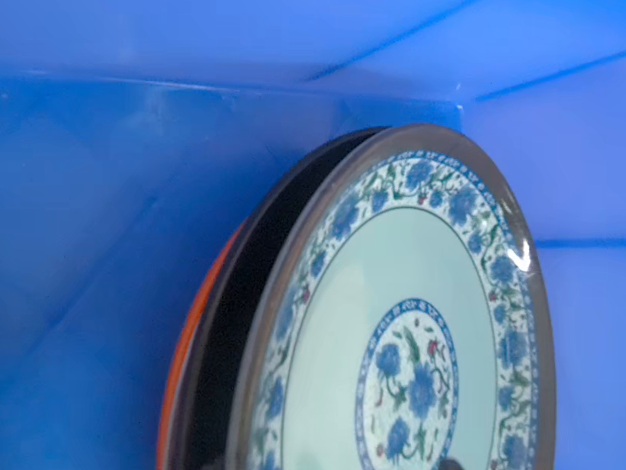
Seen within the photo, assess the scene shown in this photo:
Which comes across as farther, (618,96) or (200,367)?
(618,96)

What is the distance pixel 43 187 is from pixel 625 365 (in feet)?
0.64

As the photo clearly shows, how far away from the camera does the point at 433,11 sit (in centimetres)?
11.4

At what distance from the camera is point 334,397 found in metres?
0.14

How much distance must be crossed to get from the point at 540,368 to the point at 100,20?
7.00 inches

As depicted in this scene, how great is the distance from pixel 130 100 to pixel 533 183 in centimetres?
15.1

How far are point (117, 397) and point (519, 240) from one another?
139 mm

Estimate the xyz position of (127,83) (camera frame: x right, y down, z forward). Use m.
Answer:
(-0.049, -0.038, 0.136)

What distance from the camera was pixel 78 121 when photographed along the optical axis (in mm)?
129

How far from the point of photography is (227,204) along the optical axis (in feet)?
0.51

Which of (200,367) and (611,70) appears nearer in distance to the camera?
(200,367)

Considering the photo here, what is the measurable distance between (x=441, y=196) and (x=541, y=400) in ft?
0.28

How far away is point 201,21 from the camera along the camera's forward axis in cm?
10.4

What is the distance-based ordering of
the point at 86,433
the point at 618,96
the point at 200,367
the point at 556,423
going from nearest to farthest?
the point at 200,367, the point at 86,433, the point at 618,96, the point at 556,423

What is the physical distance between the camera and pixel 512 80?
0.19 m

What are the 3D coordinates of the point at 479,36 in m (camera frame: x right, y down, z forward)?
(0.046, -0.051, 0.135)

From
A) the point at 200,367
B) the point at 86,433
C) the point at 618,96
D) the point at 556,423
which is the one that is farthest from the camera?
the point at 556,423

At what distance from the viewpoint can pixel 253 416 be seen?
104 mm

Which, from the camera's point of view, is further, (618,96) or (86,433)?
(618,96)

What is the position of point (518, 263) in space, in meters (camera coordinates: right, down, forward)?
(0.075, 0.009, 0.186)

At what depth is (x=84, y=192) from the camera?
130 mm

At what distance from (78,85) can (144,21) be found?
38mm

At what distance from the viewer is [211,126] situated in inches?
5.96
